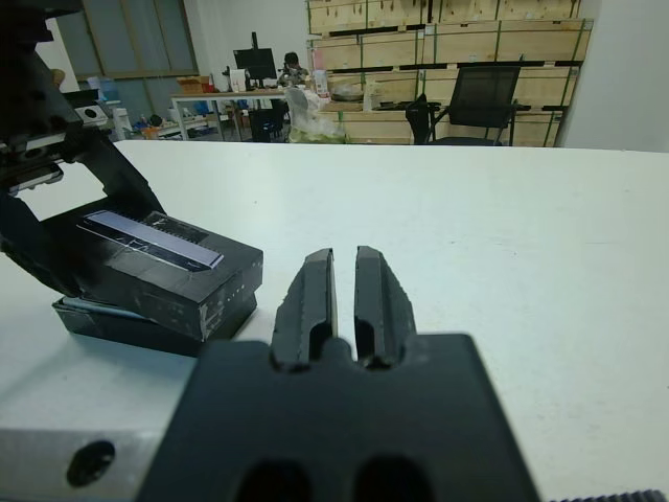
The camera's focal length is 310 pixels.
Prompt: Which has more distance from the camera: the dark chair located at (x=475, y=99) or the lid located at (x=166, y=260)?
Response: the dark chair

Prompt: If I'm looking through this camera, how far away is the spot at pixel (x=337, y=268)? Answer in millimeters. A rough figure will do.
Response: 240 mm

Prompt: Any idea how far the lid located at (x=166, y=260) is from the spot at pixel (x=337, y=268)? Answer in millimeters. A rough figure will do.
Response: 117 mm

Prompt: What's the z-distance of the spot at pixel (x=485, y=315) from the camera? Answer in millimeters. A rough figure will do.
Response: 187 mm

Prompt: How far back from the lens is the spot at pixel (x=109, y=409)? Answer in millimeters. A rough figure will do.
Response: 143 mm

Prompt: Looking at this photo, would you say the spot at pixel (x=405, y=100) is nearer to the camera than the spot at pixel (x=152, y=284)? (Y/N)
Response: N

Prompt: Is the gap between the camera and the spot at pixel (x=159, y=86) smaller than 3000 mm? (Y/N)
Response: N

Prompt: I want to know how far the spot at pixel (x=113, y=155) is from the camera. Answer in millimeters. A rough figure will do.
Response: 190 mm

